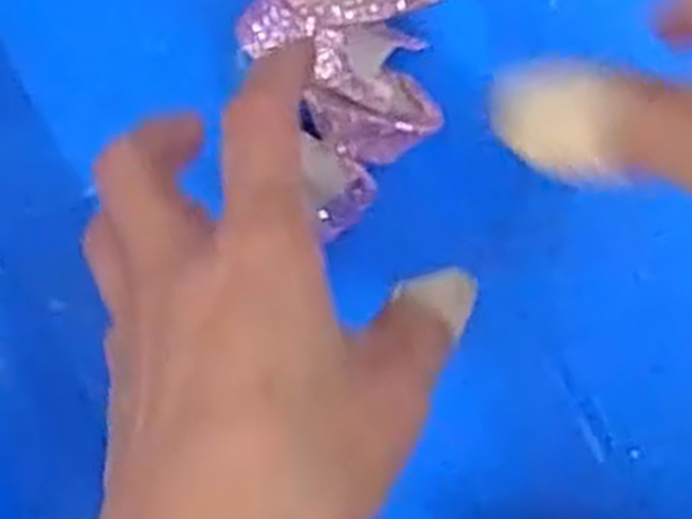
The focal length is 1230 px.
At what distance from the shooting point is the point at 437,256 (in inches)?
16.46

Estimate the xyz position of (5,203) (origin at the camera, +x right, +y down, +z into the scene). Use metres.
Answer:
(-0.115, -0.019, 0.402)

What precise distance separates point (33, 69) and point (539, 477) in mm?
218

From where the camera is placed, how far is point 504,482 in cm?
42.9

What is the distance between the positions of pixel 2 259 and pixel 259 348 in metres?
0.169

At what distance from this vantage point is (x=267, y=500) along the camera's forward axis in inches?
9.64

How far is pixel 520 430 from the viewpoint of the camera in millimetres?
430

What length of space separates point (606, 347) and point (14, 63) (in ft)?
0.720

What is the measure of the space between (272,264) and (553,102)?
6.8 centimetres

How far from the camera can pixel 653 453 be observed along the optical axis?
0.430 m

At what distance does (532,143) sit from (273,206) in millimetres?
57

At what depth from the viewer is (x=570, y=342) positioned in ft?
1.408

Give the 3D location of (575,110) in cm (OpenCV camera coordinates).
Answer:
(4.6, -3.1, 27.1)

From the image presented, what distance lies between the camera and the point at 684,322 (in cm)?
43.2

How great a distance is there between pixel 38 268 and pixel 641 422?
8.11 inches

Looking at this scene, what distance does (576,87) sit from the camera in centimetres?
27.2

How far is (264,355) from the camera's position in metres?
0.259

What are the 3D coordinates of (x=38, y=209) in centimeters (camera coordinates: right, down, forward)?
(-10.4, -1.7, 40.5)
